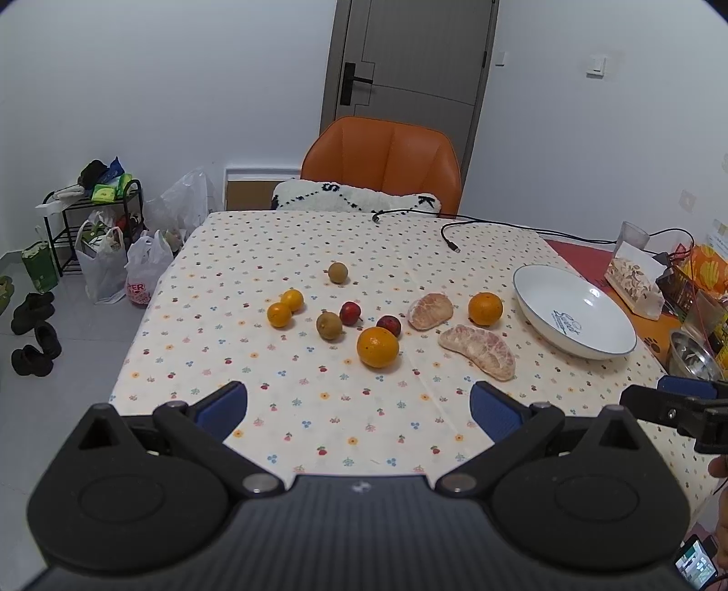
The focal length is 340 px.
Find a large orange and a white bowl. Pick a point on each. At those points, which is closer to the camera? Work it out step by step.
Large orange: pixel (377, 348), depth ≈ 30.3 cm
White bowl: pixel (572, 314), depth ≈ 43.7 cm
Comparison: 30.3 < 43.7
Closer to the camera: large orange
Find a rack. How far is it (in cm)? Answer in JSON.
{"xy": [127, 197], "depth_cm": 138.3}
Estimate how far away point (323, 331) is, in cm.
33.2
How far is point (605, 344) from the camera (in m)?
0.382
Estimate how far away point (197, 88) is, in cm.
131.4
